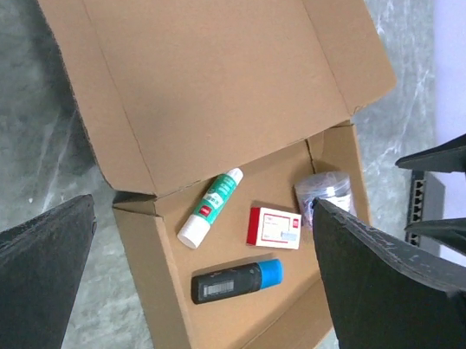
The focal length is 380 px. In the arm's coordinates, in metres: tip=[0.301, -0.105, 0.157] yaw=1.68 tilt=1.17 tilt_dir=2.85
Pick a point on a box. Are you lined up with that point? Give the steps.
Box: at (215, 63)
Where the gripper would land if it went straight down: (66, 203)
Offset right in the picture ≈ 0.092 m
Offset up in the picture ≈ 0.111 m
Picture right, in the arm's axes = (cos(yaw), sin(yaw)) = (cos(1.68), sin(1.68)) = (-0.109, 0.994)
Picture up, in the arm's axes = (-sin(yaw), cos(yaw)) = (-0.994, -0.109)
Move = offset right * picture right + offset up * picture up = 0.092 * (-0.109, 0.994) + 0.111 * (-0.994, -0.109) = (-0.120, 0.079) m
Target = tip + move = (0.301, -0.105) + (-0.120, 0.079) = (0.181, -0.026) m
Length of the move = sqrt((-0.120)^2 + 0.079^2) = 0.144 m
Lined up (within 0.02 m)? 0.144 >= 0.02, so no
